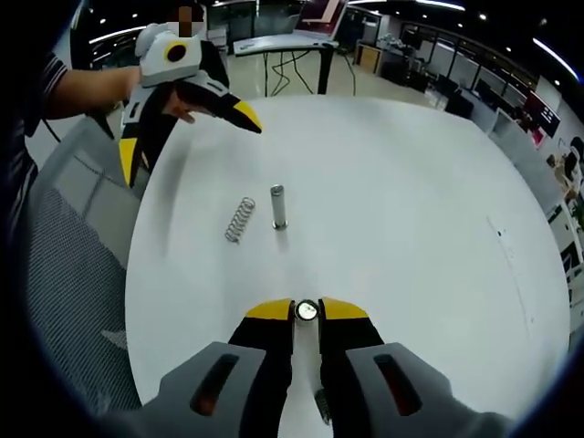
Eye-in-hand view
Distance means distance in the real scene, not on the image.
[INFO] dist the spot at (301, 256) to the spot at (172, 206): 18.4 cm
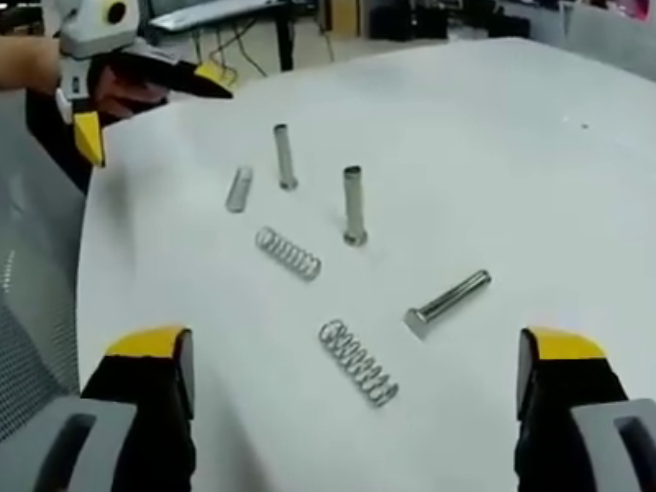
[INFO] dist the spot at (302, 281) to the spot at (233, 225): 8.6 cm
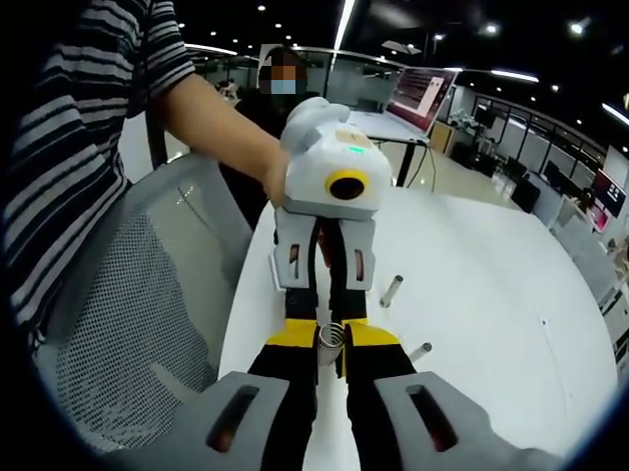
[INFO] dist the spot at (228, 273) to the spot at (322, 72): 521.0 cm
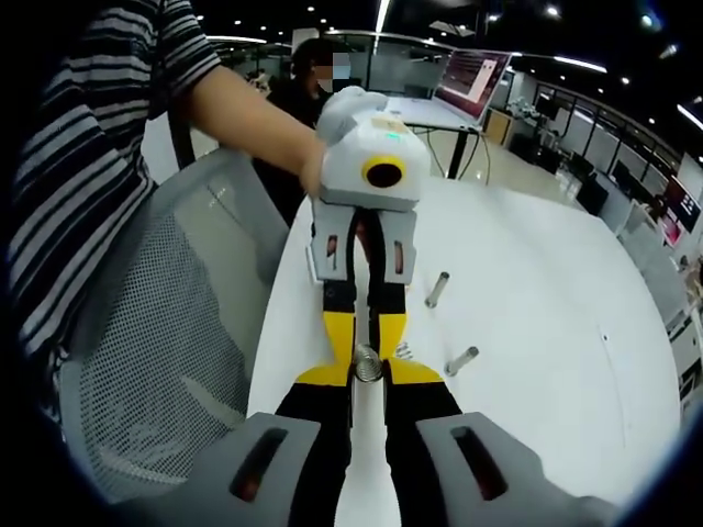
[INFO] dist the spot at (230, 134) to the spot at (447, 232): 37.4 cm
